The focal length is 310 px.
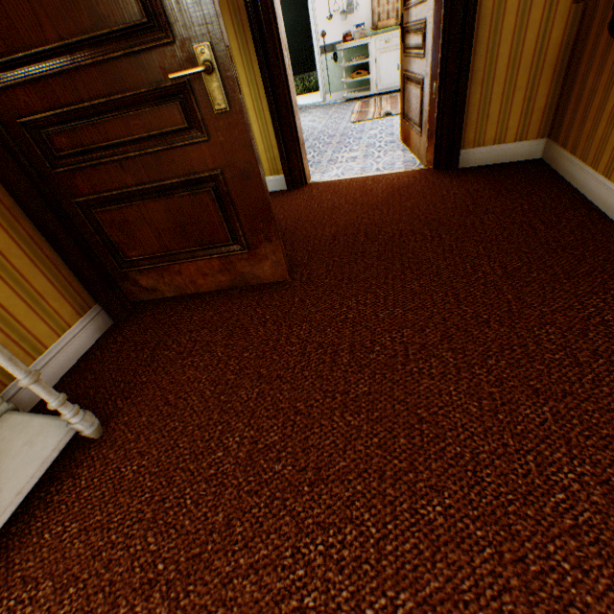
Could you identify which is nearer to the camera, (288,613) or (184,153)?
(288,613)

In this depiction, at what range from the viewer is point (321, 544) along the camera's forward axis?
90cm

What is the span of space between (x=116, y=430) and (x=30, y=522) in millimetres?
373

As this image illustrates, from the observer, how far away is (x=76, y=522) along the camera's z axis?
3.53 feet

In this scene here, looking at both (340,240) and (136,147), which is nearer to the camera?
(136,147)

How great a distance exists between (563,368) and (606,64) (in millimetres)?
2026

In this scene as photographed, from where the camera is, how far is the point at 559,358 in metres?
1.21

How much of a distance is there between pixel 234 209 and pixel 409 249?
111 cm

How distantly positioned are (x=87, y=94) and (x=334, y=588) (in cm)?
207

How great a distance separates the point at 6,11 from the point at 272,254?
1.44 metres

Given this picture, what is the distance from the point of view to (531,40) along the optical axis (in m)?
2.24

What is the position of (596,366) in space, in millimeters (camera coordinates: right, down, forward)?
(1083, 224, 1149)

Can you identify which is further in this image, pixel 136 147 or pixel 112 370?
pixel 112 370

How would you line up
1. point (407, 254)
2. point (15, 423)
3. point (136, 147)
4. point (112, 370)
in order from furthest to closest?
point (407, 254) > point (112, 370) > point (136, 147) > point (15, 423)

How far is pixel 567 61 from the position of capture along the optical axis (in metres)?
2.27

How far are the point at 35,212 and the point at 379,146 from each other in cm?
368

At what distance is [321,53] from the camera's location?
23.8ft

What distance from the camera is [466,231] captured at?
2.02 m

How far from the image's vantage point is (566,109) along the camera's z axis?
230cm

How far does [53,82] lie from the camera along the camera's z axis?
1.35m

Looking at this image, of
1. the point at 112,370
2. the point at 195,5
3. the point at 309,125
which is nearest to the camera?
the point at 195,5

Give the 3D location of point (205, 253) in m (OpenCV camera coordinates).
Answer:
(-0.62, -0.33, 1.88)

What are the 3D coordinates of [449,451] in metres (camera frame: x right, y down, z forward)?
(0.47, 0.48, 1.02)
